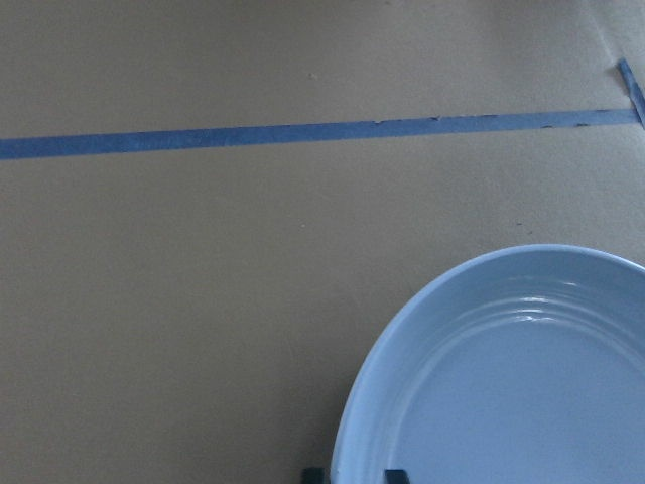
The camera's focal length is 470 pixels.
| the surface at x=289, y=139 observed depth | 224 mm |
| estimated 3D distance, the surface at x=205, y=439 to the surface at x=129, y=446 | 26 mm |
| distance the surface at x=289, y=139 to the surface at x=611, y=206 | 172 mm |
